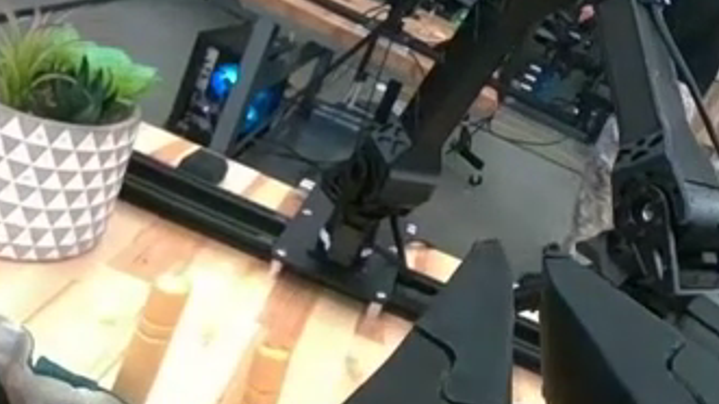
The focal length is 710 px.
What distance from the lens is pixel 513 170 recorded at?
12.760ft

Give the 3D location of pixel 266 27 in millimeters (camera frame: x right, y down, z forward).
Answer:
(-248, -481, 1975)

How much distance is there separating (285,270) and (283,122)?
2114 mm

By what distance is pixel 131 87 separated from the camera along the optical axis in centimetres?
61.0

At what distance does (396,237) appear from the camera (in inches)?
28.62

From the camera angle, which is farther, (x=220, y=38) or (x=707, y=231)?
(x=220, y=38)

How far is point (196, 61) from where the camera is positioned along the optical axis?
2.549 meters

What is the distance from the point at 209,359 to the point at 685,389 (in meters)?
0.550

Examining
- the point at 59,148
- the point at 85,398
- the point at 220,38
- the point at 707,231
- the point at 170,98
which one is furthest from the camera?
the point at 170,98

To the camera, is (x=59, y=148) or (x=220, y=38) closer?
(x=59, y=148)

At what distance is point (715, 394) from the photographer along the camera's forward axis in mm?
62

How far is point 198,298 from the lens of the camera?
2.124 ft

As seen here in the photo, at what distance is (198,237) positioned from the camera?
0.734m

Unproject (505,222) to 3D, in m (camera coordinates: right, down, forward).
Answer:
(0.672, 0.095, 3.180)

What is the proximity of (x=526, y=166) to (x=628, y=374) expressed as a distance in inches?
160.93

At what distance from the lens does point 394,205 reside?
68.5 cm

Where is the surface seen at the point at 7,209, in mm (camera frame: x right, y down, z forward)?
(-263, 4, 584)

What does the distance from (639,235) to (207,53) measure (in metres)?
2.260

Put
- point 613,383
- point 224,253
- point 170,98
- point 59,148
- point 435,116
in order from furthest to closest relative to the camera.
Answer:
point 170,98, point 224,253, point 435,116, point 59,148, point 613,383

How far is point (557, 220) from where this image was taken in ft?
11.323

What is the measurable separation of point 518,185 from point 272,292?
10.329ft

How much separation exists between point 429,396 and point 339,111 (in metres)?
3.087

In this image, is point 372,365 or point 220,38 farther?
point 220,38
